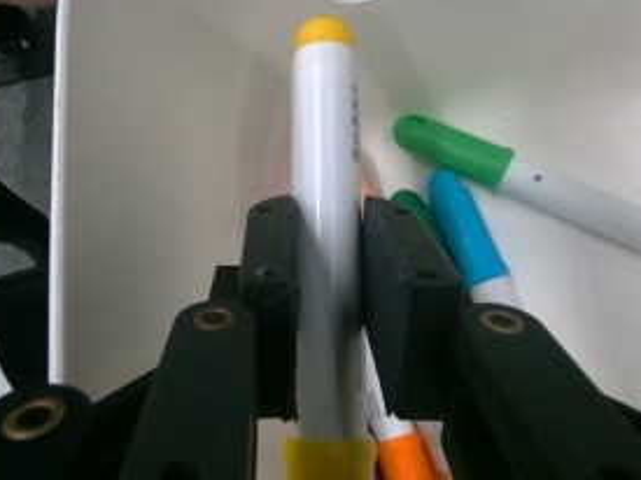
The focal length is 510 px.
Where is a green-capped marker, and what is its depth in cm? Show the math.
Pixel: (588, 206)
Edges: (575, 224), (590, 188)
Size in the image = √((590 − 575)² + (224 − 188)²) = 39 px
True size ≈ 1.4 cm
Depth = focal length × true size / size in the image = 510 × 1.4 / 39 = 18.3 cm
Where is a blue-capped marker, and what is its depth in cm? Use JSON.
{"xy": [469, 241], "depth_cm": 18.4}
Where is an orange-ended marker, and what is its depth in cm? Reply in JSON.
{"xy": [409, 455], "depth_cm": 16.6}
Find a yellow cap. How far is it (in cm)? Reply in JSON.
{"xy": [325, 33], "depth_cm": 11.4}
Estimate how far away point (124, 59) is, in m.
0.11
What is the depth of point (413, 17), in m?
0.16
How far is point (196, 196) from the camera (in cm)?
13.0
